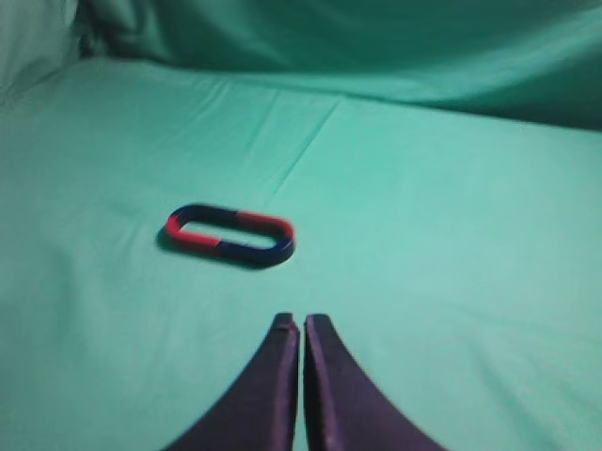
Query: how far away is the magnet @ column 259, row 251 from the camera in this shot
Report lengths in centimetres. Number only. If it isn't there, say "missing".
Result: 50.6
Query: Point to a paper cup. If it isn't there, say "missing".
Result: missing
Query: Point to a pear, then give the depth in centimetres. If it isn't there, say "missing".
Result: missing
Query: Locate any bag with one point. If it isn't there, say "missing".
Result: missing
